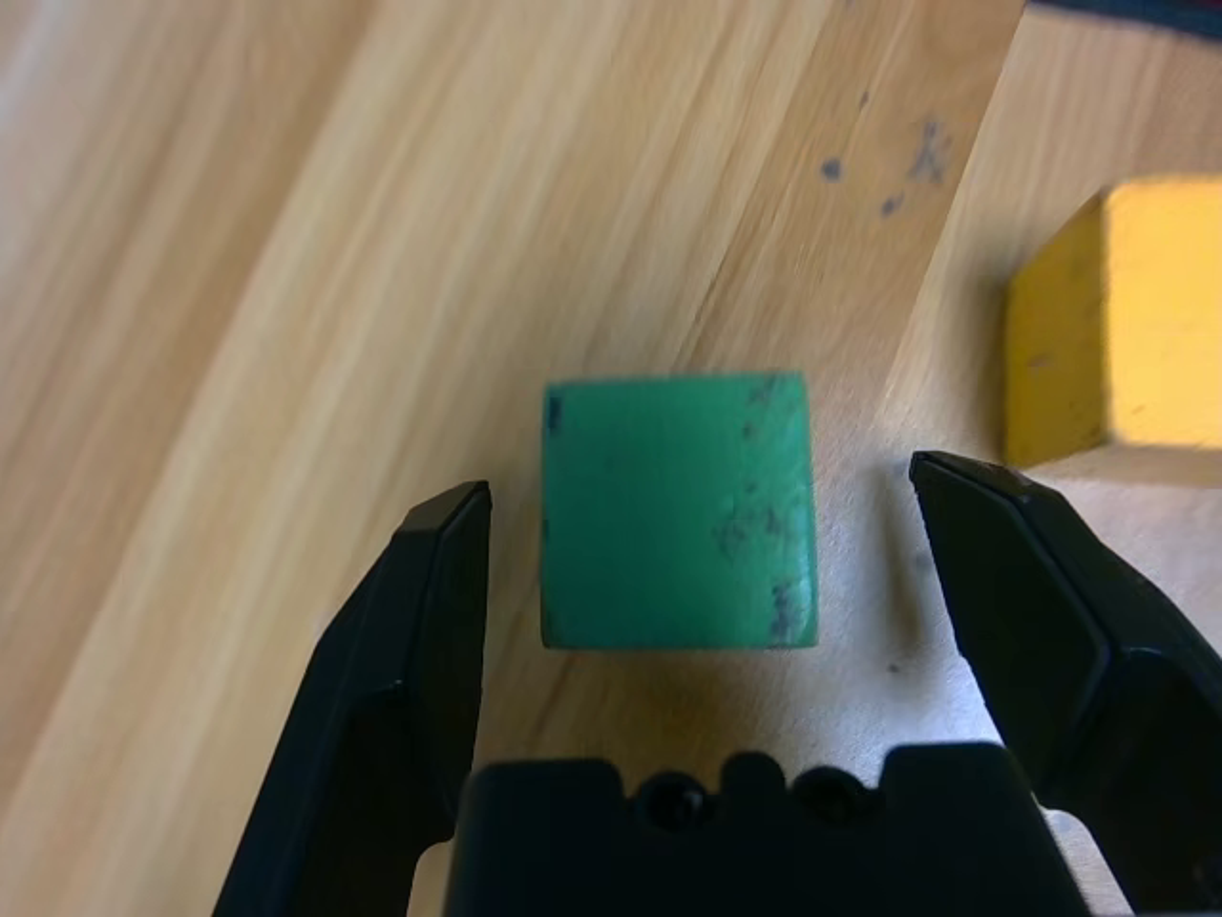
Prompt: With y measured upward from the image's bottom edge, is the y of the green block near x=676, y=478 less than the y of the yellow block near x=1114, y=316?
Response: Yes

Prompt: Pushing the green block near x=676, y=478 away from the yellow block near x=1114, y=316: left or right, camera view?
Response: Left

